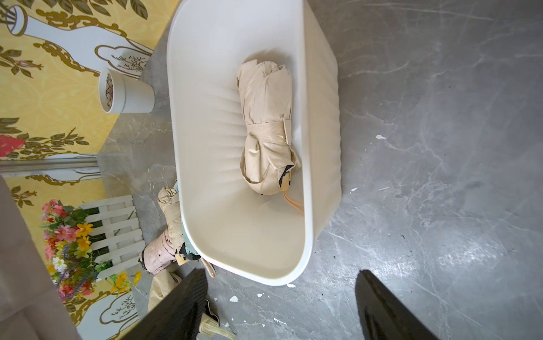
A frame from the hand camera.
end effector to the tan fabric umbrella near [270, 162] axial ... 16.8 centimeters
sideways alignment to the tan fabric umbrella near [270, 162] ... left by 0.9 centimeters
